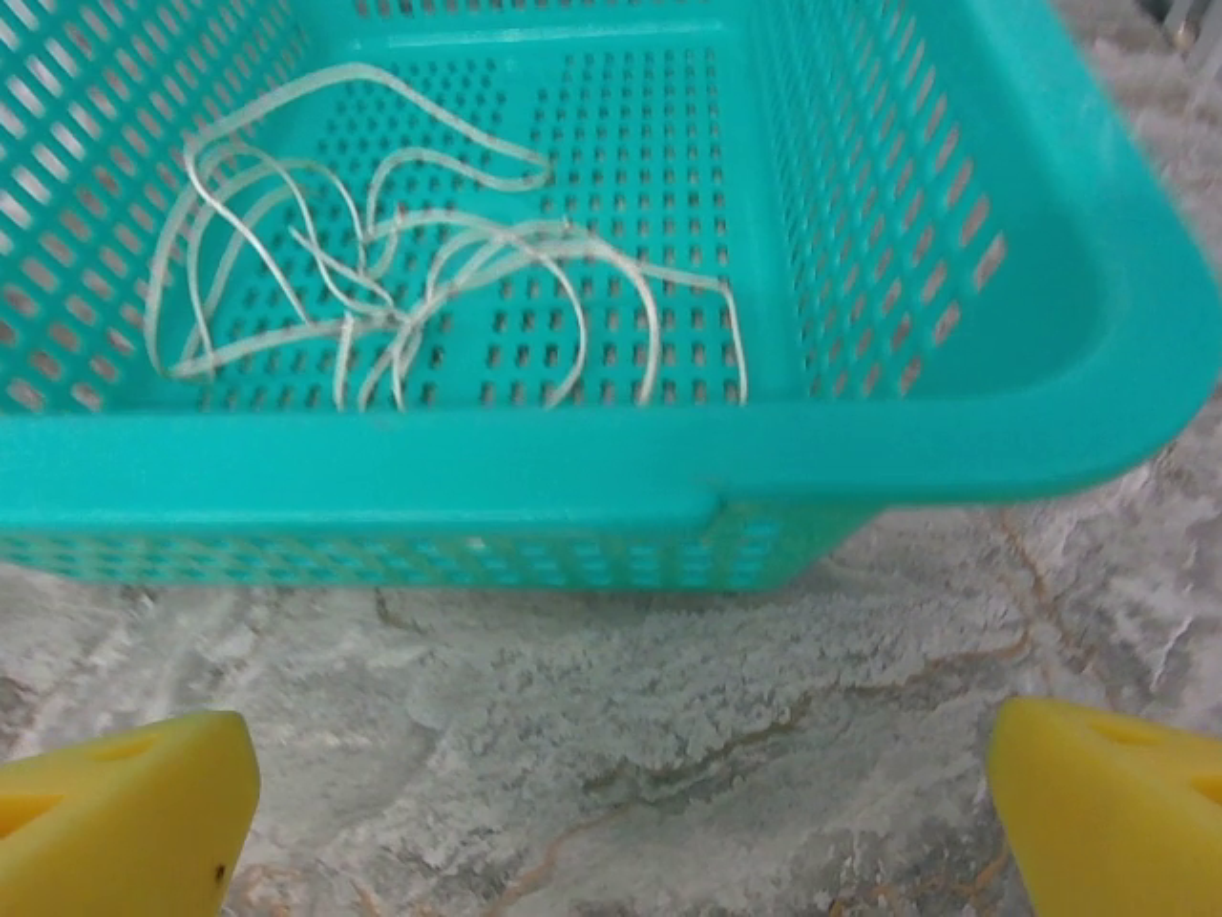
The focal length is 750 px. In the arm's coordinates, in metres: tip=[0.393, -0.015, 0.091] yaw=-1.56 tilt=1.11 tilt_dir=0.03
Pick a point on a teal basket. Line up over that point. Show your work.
Teal basket: pixel (917, 191)
Going straight down, the gripper lands at: (644, 856)
Error right in the picture ≈ 0.062 m
Error up in the picture ≈ 0.102 m
Picture right, in the arm's axes = (cos(yaw), sin(yaw)) = (cos(-1.56), sin(-1.56)) = (0.011, -1.000)
Picture up, in the arm's axes = (-sin(yaw), cos(yaw)) = (1.000, 0.011)
Move = error right · picture right + error up · picture up = 0.062 · (0.011, -1.000) + 0.102 · (1.000, 0.011) = (0.103, -0.061) m
New position = tip + move = (0.393, -0.015) + (0.103, -0.061) = (0.496, -0.076) m
Distance to move = √(0.103² + (-0.061)²) = 0.120 m
Lined up already (within 0.02 m)? 0.120 ≥ 0.02, so no
